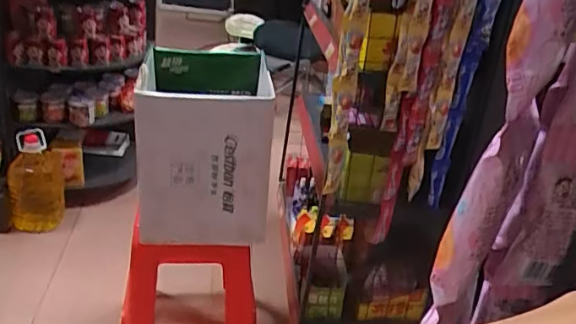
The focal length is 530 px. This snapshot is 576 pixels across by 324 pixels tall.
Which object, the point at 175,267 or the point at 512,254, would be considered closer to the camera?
the point at 512,254

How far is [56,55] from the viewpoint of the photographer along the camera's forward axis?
154.5 cm

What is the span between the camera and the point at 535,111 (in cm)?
38.2

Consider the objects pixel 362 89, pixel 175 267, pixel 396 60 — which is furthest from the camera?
pixel 175 267

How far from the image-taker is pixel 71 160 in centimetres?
165.1

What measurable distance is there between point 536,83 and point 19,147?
61.11 inches

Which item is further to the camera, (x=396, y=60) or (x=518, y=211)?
(x=396, y=60)

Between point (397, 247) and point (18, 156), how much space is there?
3.623 ft

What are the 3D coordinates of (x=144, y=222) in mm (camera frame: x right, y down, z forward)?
(-291, 123, 1088)

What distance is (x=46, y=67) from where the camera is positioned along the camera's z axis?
1561 millimetres

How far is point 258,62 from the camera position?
1162 millimetres

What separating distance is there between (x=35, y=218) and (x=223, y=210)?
83.1 centimetres

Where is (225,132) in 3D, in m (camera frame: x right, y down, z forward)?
(-0.119, -0.057, 1.010)

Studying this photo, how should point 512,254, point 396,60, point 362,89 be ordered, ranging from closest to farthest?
point 512,254 < point 396,60 < point 362,89

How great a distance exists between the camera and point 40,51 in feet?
5.05

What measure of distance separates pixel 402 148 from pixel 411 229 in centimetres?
25.0

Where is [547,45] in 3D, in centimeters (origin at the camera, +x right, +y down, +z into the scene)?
(13.4, -6.0, 27.5)

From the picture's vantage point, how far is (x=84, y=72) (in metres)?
1.58

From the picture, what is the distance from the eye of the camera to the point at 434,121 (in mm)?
1070

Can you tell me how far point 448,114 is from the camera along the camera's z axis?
1.05 meters

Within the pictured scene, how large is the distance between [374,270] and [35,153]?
1.02 meters

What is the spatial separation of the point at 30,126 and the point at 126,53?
36.2cm

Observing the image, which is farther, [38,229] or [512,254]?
[38,229]
